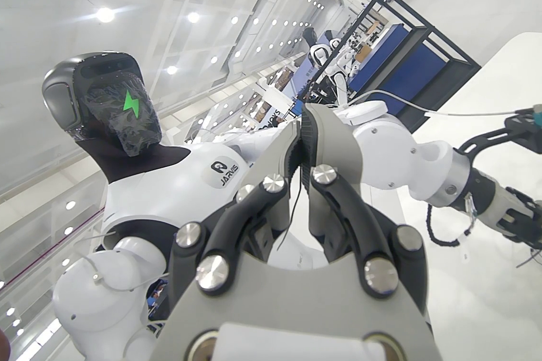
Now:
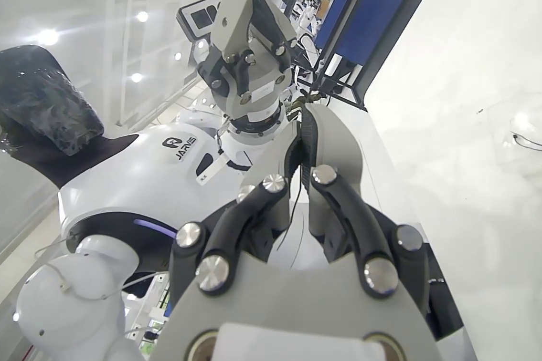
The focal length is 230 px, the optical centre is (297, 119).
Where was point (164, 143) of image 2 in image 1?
[212, 166]
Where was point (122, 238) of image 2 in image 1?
[156, 244]
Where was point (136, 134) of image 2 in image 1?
[188, 149]
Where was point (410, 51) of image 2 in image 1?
[446, 130]
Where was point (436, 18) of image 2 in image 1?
[478, 107]
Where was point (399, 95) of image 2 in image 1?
hidden
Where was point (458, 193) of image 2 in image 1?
[471, 287]
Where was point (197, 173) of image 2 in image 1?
hidden
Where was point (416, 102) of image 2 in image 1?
hidden
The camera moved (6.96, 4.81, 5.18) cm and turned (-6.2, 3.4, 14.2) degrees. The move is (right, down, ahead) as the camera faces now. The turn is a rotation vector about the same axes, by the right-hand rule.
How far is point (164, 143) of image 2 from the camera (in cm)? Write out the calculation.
In image 1: (212, 166)
Lens distortion: too large to triangulate
Depth by eye ≈ 43.1 cm
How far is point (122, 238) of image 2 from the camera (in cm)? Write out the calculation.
In image 1: (156, 244)
Lens distortion: too large to triangulate
Depth by eye ≈ 34.1 cm
